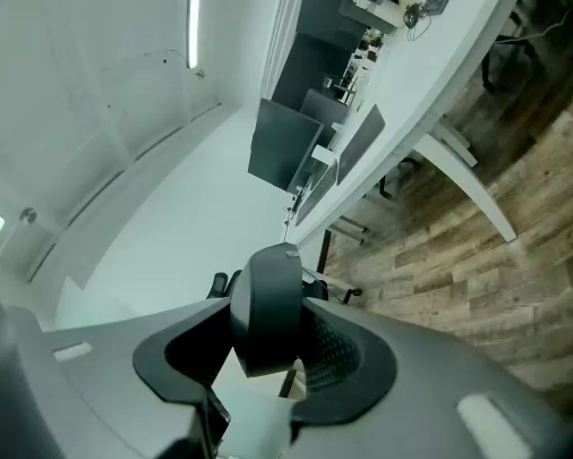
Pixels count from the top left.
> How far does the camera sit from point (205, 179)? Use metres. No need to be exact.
Its depth is about 2.27 metres.
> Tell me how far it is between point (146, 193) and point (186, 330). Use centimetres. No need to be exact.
Best guess: 275 centimetres.
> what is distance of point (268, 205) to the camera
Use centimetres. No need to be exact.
I'd say 226 centimetres.
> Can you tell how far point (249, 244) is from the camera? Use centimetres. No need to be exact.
Point (249, 244) sits about 198 centimetres away.
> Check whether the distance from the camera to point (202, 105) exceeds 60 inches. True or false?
true
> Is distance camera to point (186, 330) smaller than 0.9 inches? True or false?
false
